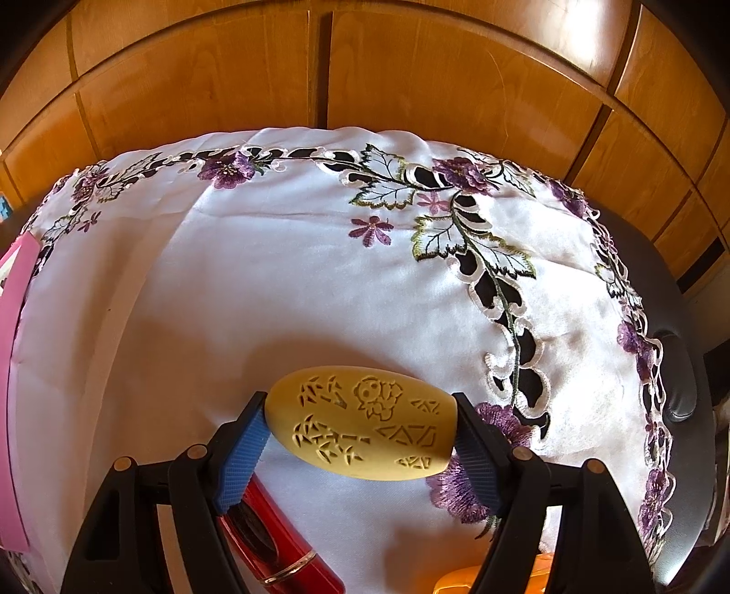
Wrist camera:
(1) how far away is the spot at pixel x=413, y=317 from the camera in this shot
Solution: Roughly 14.9 cm
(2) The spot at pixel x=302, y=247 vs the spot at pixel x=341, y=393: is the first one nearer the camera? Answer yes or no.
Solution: No
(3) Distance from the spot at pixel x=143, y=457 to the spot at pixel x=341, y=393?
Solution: Roughly 10.6 cm
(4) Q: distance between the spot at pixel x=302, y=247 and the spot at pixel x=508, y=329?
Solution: Roughly 13.3 cm
